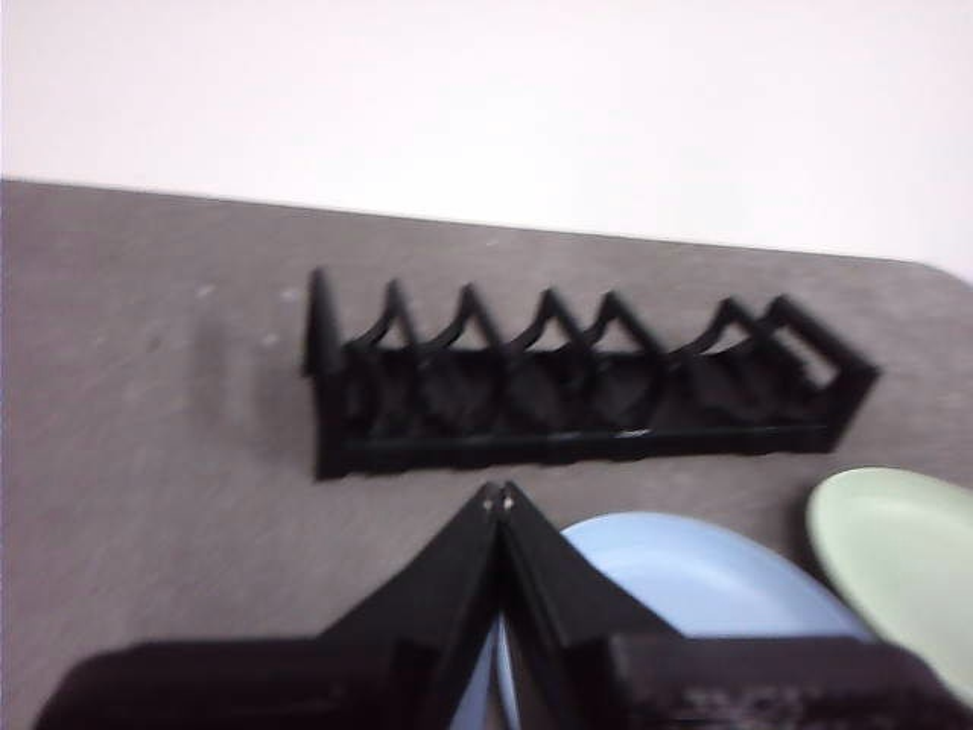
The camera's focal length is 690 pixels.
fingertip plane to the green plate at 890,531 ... 28.9 cm
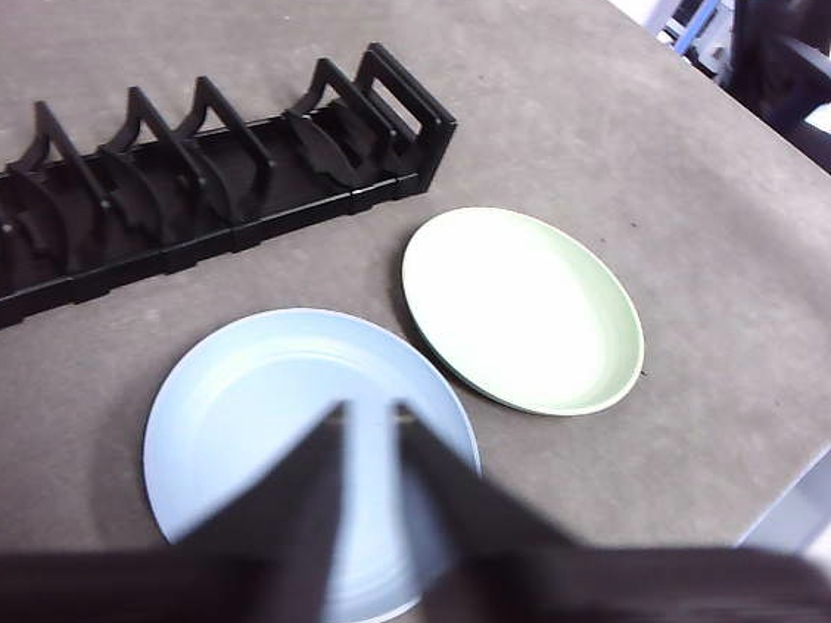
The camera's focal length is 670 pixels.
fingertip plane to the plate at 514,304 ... 39.2 cm
